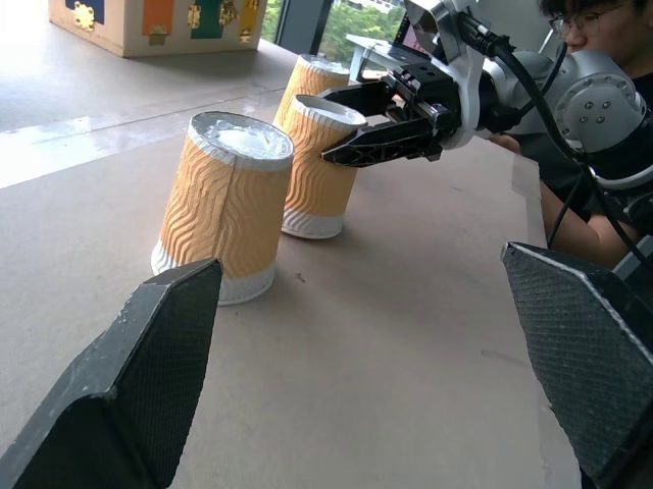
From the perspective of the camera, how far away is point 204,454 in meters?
0.15

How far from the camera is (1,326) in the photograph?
165mm

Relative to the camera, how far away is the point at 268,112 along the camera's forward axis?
471 millimetres

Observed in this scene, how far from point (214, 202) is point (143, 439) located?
0.447 feet

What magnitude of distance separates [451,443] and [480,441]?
17 millimetres

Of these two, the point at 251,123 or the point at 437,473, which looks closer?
the point at 437,473

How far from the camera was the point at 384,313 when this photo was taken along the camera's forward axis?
248 mm

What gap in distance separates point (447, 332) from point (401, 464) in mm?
99

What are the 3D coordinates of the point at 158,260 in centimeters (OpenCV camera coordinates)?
(-9.0, 0.7, 21.6)

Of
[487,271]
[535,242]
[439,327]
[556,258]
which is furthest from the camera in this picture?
[535,242]

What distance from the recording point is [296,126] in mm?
264

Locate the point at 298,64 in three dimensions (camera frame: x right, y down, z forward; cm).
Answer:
(-2.7, -16.7, 36.9)

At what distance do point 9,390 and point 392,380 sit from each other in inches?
6.41

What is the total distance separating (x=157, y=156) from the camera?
1.039 ft

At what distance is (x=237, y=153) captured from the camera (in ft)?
0.58

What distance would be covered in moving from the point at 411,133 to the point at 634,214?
261 mm

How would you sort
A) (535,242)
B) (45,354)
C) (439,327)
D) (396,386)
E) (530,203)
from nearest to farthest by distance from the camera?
1. (45,354)
2. (396,386)
3. (439,327)
4. (535,242)
5. (530,203)

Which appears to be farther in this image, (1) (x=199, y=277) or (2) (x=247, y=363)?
(2) (x=247, y=363)

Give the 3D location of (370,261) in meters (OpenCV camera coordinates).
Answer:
(0.031, 0.011, 0.290)

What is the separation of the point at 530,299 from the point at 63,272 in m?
0.21

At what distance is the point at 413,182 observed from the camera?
43.7cm

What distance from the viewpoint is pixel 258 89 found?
52.5cm

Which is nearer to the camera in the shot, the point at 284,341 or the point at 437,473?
the point at 437,473
